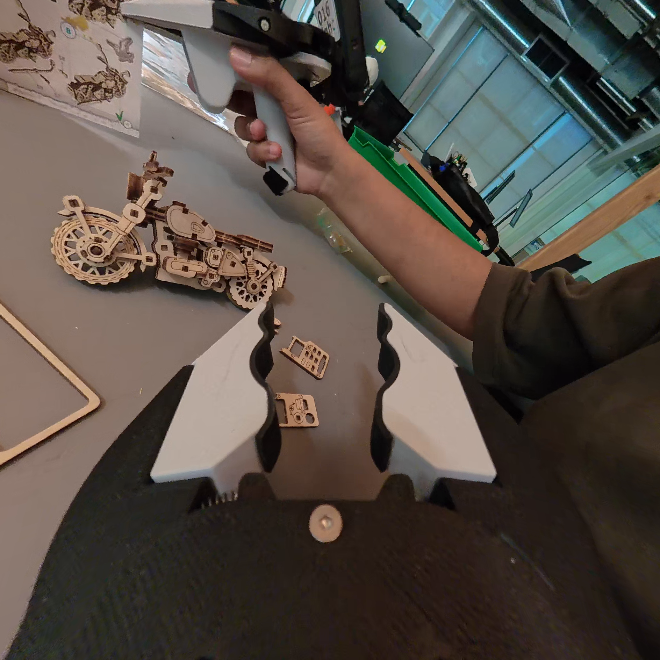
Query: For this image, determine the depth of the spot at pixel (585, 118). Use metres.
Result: Estimated at 4.319 m.
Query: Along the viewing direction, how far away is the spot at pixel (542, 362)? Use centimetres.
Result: I'd say 34.4 cm.
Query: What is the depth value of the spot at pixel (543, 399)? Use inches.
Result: Its depth is about 12.7 in.
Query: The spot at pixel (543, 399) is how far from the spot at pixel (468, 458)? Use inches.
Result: The distance is about 13.3 in.
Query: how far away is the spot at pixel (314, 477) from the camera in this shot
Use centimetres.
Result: Roughly 16.3 cm.
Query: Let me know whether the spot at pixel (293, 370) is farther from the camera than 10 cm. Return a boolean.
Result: true
